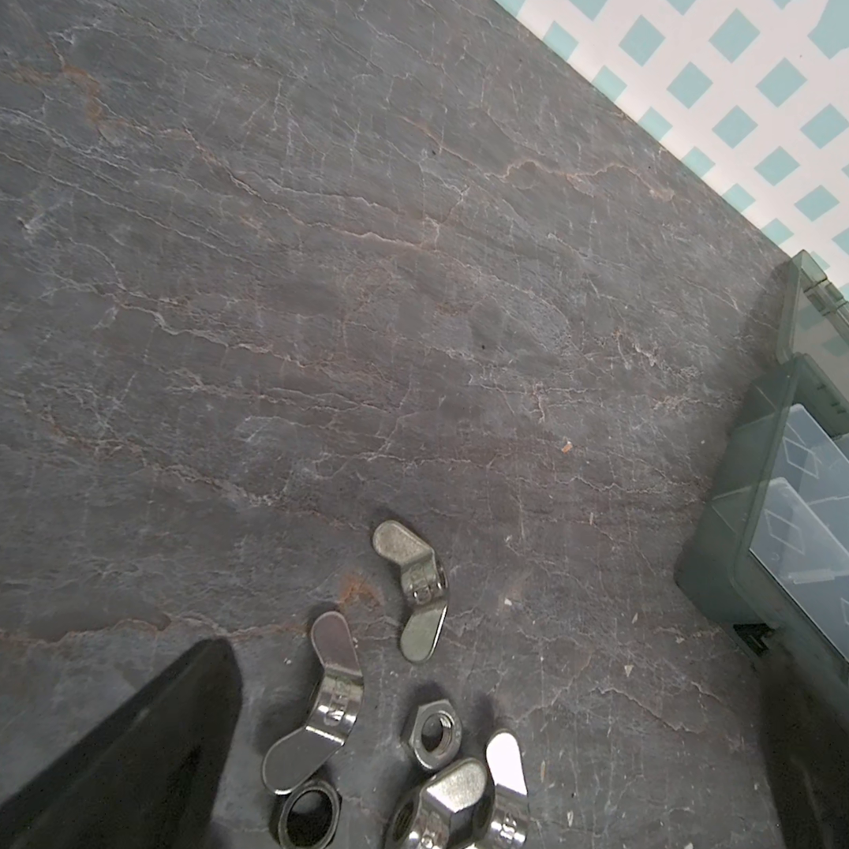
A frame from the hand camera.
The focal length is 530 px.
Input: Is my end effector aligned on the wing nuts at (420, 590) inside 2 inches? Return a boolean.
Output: false
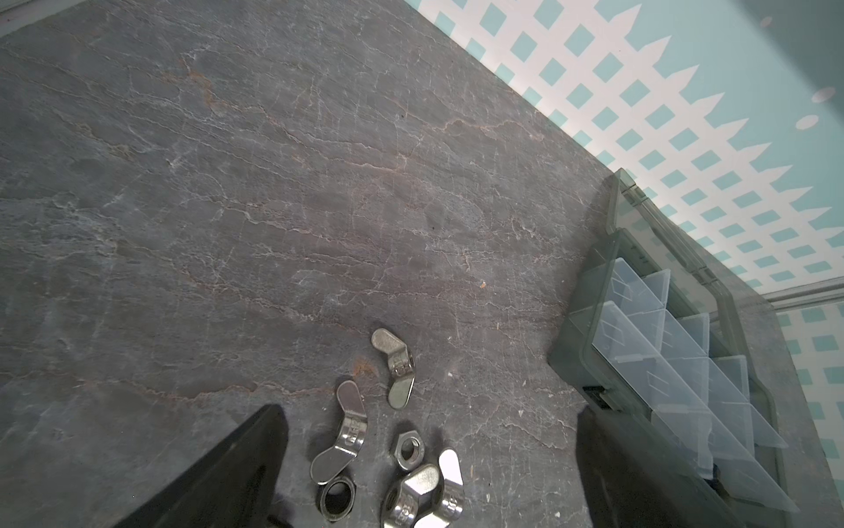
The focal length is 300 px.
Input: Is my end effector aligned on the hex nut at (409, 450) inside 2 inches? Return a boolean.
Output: false
